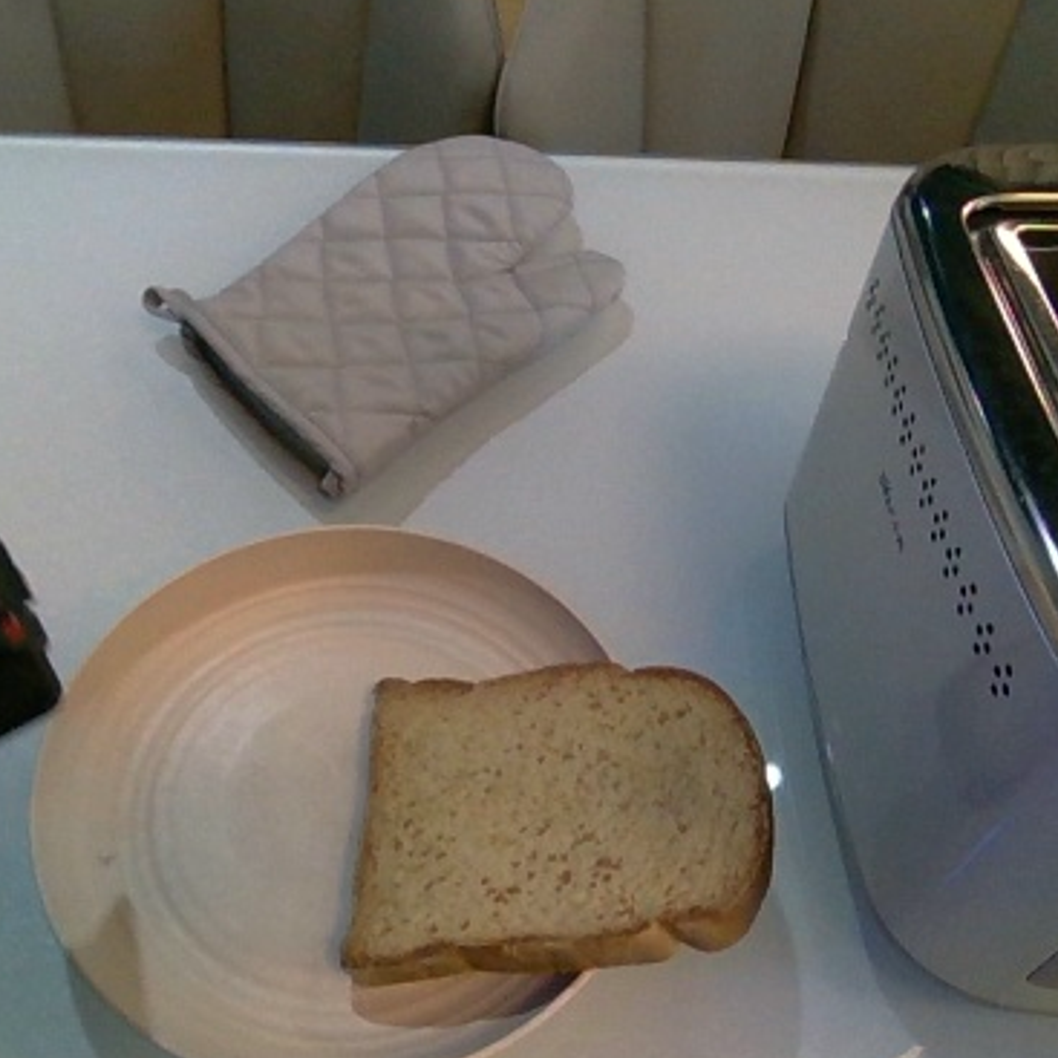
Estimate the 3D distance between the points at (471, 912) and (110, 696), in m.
0.175
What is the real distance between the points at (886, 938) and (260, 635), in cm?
25.8
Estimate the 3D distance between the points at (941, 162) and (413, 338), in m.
0.260
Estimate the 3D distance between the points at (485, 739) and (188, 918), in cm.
12.5
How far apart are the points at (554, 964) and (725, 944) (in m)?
0.055
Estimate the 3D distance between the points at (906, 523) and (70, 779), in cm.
31.2
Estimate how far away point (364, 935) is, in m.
0.378
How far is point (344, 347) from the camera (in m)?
0.565
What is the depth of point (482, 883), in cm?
37.9
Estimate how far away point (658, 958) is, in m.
0.362
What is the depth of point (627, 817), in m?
0.381
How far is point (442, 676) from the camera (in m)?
0.448
